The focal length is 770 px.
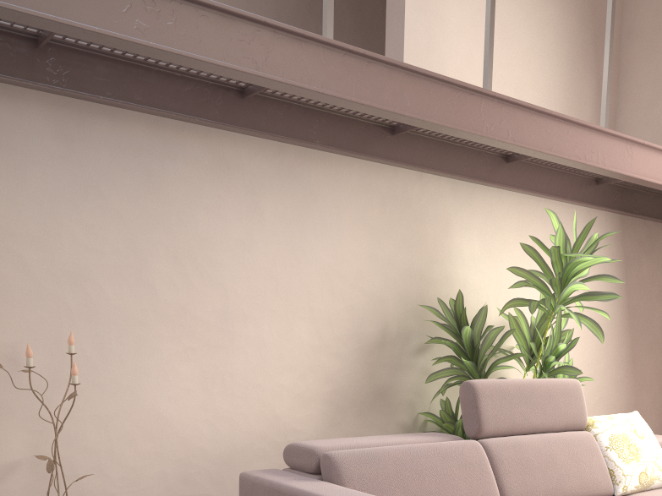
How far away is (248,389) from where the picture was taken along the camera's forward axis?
144 inches

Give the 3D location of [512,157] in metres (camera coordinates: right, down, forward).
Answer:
(1.07, -0.52, 4.73)

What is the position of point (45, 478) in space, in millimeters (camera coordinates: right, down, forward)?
(-1177, 933, 3109)

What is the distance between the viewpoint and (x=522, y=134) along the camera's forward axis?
3828 millimetres

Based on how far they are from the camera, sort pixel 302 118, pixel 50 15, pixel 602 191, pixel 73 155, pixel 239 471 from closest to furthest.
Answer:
pixel 50 15, pixel 73 155, pixel 239 471, pixel 302 118, pixel 602 191

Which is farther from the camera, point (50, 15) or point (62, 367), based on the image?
point (62, 367)

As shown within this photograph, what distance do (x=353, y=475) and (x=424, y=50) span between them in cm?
269

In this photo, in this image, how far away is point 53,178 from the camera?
329cm

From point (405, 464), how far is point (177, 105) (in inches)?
72.4

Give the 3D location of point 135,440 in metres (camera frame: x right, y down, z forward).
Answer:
(-0.86, 0.83, 3.34)

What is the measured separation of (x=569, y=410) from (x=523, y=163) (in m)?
1.79

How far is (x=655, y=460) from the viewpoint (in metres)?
3.65

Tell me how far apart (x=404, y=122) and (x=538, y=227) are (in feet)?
5.88

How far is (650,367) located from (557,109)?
1.99 m

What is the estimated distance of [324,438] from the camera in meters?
3.88

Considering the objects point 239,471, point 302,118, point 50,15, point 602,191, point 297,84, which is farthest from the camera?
point 602,191

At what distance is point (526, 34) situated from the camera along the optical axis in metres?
5.08

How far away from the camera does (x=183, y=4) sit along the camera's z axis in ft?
9.51

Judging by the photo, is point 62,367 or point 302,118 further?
point 302,118

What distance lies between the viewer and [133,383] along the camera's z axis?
3363mm

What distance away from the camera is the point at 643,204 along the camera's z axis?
18.2 feet

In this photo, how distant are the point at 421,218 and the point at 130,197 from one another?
63.8 inches

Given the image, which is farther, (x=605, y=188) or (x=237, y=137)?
(x=605, y=188)
